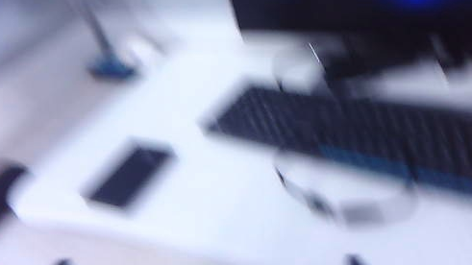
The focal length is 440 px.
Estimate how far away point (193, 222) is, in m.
0.542
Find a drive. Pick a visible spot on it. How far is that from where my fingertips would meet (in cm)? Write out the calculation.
Where the fingertips would meet: pixel (213, 264), depth ≈ 9.6 cm
Drive: pixel (129, 175), depth ≈ 63.2 cm
Forward = object depth − fingertip depth = 63.2 − 9.6 = 53.6 cm
Right of the fingertips ≈ -17.2 cm
Down from the fingertips ≈ 7.9 cm
Total distance = √(forward² + right² + down²) = √(53.6² + (-17.2)² + 7.9²) = 56.8 cm
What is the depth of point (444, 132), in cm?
54.1
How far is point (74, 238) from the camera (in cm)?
64.1
